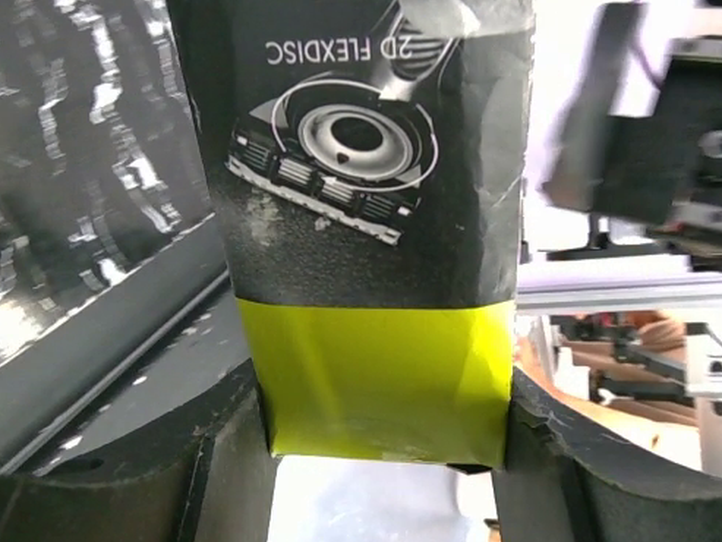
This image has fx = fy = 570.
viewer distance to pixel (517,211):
0.090 m.
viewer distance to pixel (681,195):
0.245 m.
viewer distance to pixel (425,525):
0.594 m.
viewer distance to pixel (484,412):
0.106 m.
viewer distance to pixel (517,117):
0.082 m.
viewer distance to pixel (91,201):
0.270 m.
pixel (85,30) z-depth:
0.275 m.
